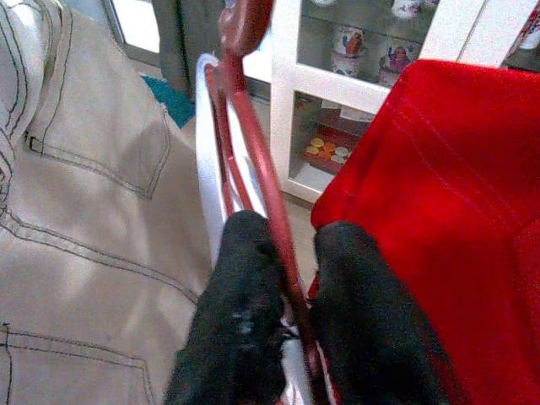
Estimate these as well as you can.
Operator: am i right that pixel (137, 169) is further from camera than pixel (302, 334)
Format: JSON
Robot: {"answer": true}
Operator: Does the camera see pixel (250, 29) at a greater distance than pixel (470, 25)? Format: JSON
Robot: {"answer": false}
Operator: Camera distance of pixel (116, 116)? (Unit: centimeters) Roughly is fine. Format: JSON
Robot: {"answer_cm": 25}
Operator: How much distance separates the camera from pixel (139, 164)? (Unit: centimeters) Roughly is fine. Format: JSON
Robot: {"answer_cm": 27}
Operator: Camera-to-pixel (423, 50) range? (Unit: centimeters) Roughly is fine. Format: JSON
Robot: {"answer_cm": 55}
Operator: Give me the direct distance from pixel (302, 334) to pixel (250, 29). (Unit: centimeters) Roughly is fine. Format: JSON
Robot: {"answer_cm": 7}
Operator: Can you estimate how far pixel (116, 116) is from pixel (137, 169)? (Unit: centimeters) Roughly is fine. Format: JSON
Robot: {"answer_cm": 4}
